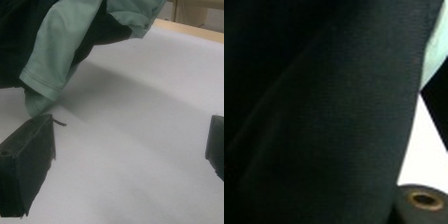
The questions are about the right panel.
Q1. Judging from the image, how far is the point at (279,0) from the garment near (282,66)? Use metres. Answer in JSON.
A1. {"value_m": 0.011}

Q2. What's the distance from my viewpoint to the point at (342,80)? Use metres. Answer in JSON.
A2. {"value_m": 0.064}

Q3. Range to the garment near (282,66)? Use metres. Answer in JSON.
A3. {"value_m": 0.071}

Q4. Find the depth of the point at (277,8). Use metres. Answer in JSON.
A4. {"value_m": 0.067}

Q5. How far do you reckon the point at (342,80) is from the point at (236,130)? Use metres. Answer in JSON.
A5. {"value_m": 0.028}

